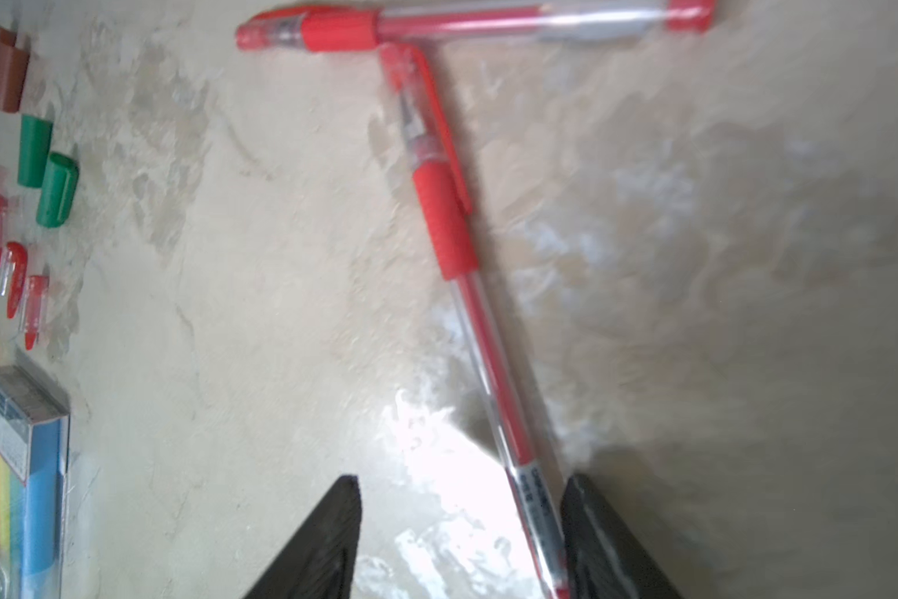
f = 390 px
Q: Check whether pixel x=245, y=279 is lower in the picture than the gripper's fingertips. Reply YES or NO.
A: NO.
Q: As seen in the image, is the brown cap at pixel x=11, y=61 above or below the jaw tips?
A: Above.
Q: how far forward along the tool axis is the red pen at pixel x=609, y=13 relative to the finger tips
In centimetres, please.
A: 4.2
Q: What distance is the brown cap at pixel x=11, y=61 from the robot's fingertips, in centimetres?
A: 37.4
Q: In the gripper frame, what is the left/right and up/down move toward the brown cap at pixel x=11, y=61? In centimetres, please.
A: left 28.6 and up 9.1
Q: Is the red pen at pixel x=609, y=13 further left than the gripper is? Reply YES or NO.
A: NO.
